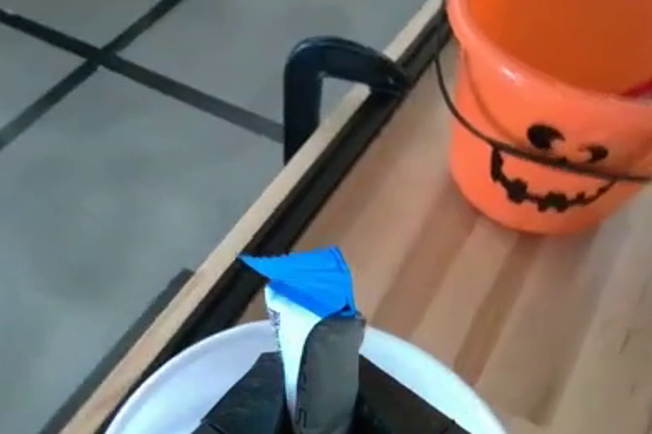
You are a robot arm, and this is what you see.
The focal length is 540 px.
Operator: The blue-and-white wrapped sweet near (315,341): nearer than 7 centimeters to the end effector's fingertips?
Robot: yes
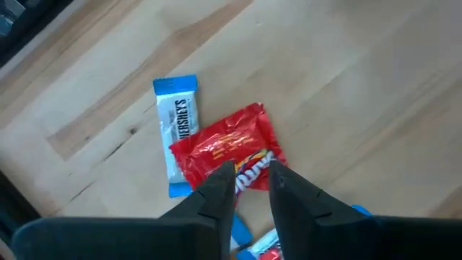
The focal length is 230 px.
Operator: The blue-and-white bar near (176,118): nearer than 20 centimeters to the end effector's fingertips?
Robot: yes
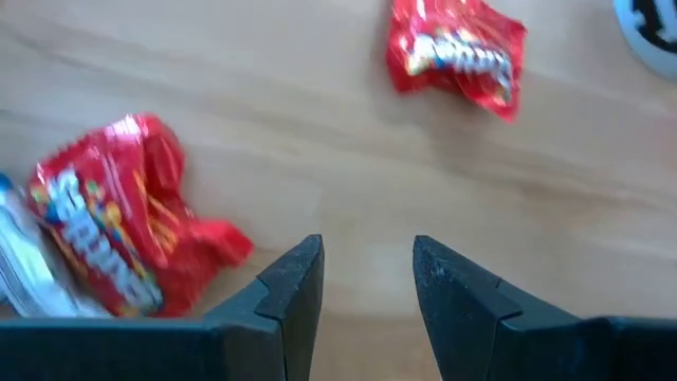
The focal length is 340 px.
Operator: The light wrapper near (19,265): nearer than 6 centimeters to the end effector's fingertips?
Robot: no
